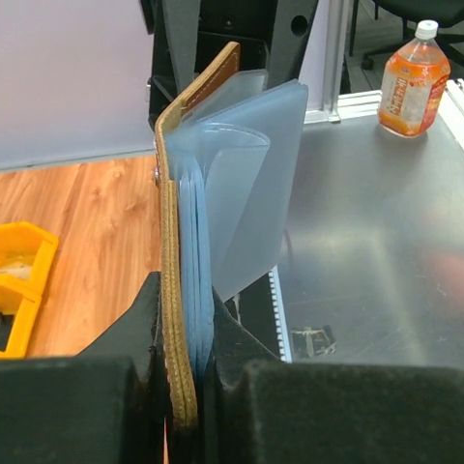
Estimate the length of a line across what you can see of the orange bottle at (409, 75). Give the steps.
True span ≈ 10.6 cm
Endpoints: (385, 67), (444, 87)
Span in the image = sqrt((444 - 385)^2 + (87 - 67)^2) = 62 px
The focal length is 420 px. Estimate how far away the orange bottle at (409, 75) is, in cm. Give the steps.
Distance = focal length * true span / span in the image = 420 * 10.6 / 62 = 71.8 cm
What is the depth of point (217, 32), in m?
0.21
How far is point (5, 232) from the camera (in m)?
0.74
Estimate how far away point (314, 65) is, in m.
0.84
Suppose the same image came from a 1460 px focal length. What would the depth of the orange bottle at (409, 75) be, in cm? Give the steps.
Distance = focal length * true span / span in the image = 1460 * 10.6 / 62 = 249.6 cm
